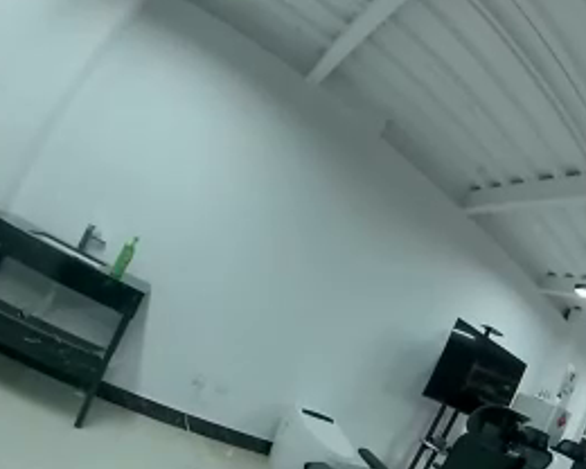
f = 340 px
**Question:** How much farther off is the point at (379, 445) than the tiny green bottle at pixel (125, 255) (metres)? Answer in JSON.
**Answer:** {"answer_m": 0.97}

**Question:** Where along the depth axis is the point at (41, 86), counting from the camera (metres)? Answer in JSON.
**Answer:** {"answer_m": 1.69}

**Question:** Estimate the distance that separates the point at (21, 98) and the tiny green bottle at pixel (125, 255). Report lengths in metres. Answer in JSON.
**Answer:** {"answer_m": 1.14}

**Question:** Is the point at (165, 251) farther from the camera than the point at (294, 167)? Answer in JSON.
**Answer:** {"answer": false}

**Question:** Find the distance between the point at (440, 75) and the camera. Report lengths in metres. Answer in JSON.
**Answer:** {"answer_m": 2.09}

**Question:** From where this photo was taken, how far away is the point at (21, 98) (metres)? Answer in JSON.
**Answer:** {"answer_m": 1.64}

